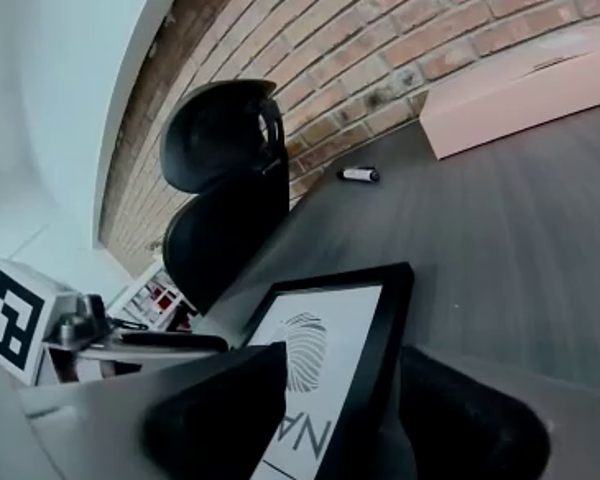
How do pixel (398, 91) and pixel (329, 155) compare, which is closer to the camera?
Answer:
pixel (398, 91)
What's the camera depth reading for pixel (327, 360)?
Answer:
147 millimeters
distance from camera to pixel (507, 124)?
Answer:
198 millimeters
